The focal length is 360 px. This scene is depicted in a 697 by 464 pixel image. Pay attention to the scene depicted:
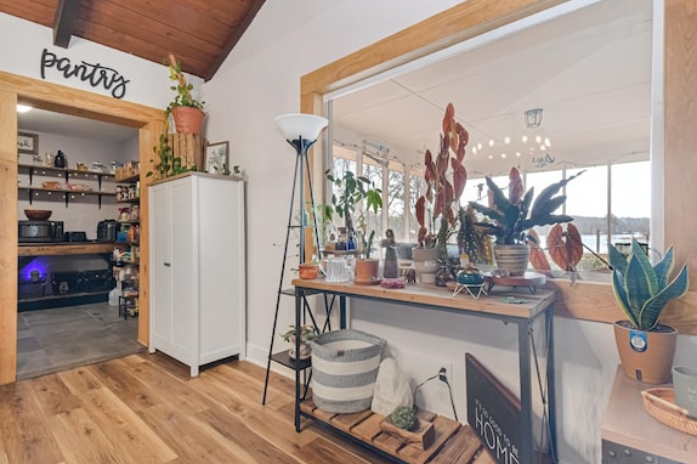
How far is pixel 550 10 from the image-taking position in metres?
1.63

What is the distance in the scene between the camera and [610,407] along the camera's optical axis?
41.2 inches

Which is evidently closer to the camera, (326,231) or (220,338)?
(326,231)

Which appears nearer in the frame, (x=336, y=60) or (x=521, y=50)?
(x=521, y=50)

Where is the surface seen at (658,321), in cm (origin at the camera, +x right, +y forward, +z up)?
(110, 128, -32)

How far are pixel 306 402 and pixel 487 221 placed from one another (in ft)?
4.62

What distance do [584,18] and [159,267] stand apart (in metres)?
3.43

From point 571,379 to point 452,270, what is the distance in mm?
663

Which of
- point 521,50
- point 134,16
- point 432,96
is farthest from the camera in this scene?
point 134,16

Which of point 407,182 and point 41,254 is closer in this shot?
point 407,182

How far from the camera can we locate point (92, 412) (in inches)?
87.9

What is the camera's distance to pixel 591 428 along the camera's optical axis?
1.49 m

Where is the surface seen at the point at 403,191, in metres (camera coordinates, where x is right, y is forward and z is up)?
(0.34, 2.23, 0.25)

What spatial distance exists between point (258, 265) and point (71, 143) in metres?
4.90

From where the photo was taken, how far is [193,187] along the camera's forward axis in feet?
9.31

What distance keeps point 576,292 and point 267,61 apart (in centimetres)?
272

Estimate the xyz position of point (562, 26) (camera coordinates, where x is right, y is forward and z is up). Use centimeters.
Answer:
(95, 162, 92)

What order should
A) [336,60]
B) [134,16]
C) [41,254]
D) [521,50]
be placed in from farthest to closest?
[41,254], [134,16], [336,60], [521,50]

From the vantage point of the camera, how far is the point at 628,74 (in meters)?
1.46

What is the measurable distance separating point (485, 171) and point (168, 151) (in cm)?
279

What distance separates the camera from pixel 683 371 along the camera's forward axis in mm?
1025

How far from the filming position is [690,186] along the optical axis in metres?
1.28

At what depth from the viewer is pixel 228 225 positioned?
120 inches
